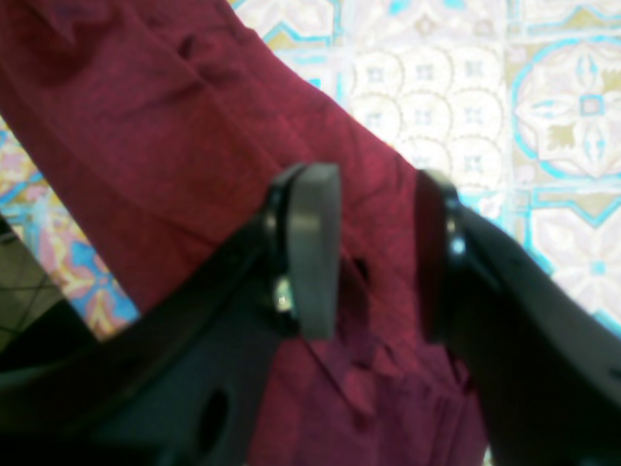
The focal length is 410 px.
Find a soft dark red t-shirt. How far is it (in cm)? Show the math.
Position in the image: (161, 116)
Edge pixels: (118, 279), (348, 116)
Apparent size = sqrt((348 - 118)^2 + (279 - 116)^2) = 282 px
Actual size ≈ 15.4 cm
Distance = focal length * actual size / apparent size = 410 * 15.4 / 282 = 22.4 cm
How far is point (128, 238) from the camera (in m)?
0.21
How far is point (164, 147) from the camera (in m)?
0.21
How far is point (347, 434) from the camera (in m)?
0.21
